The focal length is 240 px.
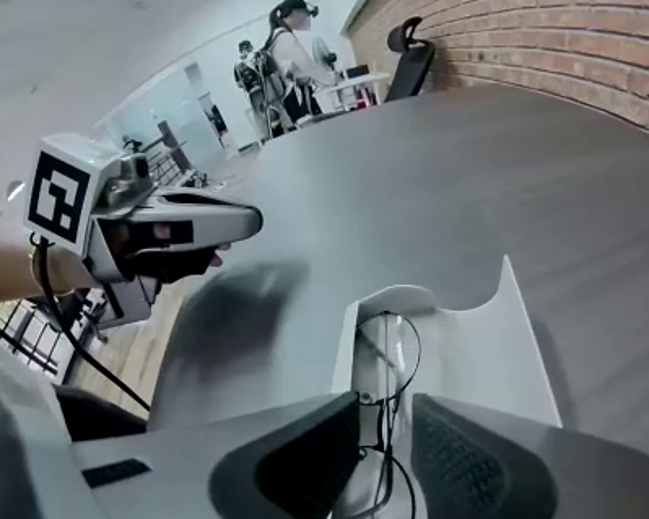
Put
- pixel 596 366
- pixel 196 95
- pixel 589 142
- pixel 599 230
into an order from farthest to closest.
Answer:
pixel 196 95 > pixel 589 142 > pixel 599 230 > pixel 596 366

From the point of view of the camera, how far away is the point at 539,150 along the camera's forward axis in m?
0.240

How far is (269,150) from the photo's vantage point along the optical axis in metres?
0.680

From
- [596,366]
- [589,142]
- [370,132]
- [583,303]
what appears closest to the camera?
[596,366]

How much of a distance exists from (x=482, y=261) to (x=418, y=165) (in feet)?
0.647

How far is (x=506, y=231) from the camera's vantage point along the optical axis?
168 millimetres

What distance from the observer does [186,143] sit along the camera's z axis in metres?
4.716

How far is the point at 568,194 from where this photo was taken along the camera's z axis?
0.167 meters

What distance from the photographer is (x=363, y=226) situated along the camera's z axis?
245mm

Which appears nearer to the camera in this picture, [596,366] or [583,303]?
[596,366]

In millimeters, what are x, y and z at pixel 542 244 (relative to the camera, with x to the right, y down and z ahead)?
(167, -16, 143)

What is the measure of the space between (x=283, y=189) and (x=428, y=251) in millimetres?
285

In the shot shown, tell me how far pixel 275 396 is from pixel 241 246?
0.207 metres

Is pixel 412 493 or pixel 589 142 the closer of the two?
pixel 412 493

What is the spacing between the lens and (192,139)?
4.682 metres

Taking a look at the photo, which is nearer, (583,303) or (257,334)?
(583,303)

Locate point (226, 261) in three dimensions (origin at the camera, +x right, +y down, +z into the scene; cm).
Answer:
(-11.8, 0.1, 30.2)

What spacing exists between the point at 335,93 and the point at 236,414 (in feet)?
7.336

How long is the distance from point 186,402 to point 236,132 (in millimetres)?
5357

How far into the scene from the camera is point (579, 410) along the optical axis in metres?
0.065

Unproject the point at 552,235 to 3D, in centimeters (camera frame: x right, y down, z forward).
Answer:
(18.1, -2.5, 14.5)

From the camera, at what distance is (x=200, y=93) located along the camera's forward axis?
14.348ft

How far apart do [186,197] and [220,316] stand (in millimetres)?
118
